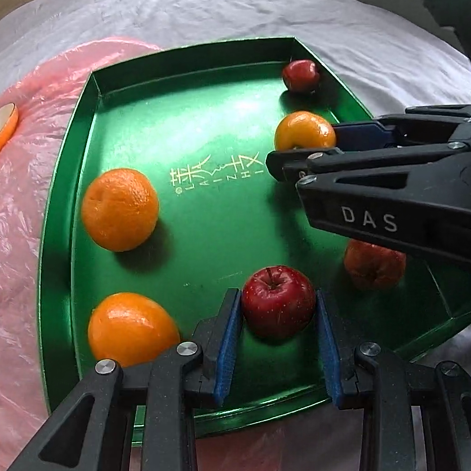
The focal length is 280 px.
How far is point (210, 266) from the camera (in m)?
0.143
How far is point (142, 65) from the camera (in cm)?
21.6
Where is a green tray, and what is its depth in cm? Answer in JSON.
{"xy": [64, 173], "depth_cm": 14.3}
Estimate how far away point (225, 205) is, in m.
0.163
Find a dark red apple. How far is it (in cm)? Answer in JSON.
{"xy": [278, 301], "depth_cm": 10.3}
